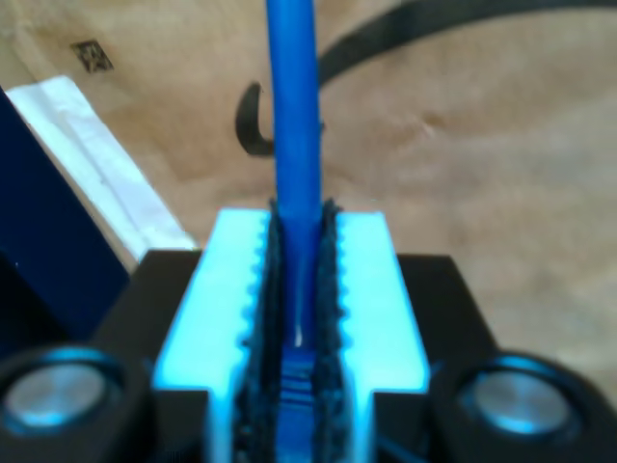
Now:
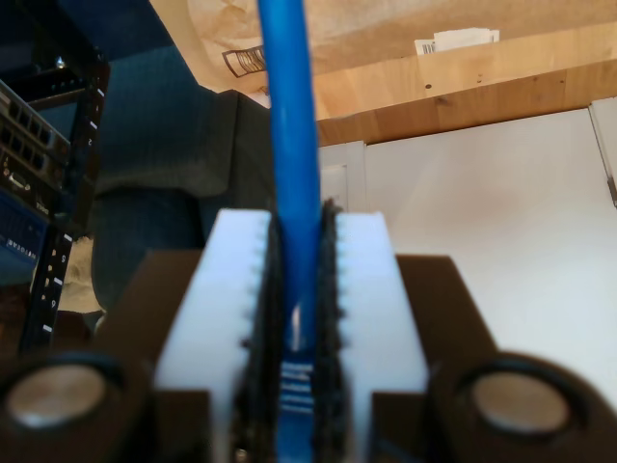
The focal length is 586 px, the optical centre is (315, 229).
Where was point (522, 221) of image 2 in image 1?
out of view
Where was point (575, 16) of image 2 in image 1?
out of view
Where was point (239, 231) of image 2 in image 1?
moved
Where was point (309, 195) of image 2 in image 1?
moved
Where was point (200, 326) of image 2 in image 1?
moved
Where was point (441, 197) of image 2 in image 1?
out of view
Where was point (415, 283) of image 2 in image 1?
on the gripper
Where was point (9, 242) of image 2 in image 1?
out of view
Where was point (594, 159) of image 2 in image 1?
out of view
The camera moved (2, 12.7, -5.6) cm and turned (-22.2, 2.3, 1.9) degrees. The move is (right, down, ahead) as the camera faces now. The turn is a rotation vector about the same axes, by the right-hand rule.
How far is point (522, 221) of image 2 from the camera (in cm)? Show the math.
In image 1: out of view, so can't triangulate
Estimated depth: about 199.3 cm
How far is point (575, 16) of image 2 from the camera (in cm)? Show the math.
In image 1: out of view, so can't triangulate
Estimated depth: about 53.0 cm
